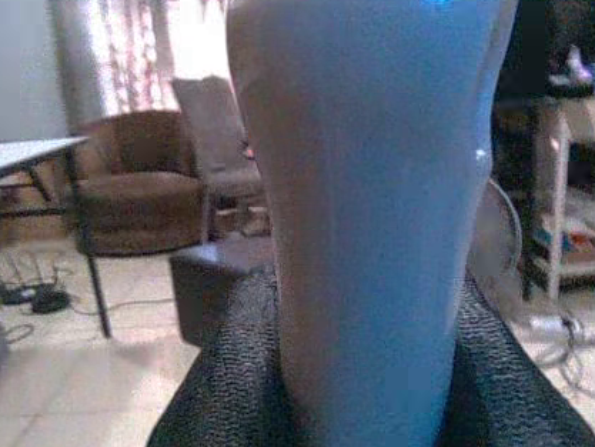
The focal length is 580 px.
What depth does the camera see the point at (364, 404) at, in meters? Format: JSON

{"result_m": 0.059}

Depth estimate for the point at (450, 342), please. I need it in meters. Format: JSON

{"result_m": 0.061}

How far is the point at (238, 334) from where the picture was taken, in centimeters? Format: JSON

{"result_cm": 7.0}

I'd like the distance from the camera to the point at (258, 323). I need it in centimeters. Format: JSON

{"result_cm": 7.1}

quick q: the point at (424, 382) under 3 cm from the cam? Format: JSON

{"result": false}

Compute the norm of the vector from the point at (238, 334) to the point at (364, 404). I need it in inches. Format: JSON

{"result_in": 0.7}

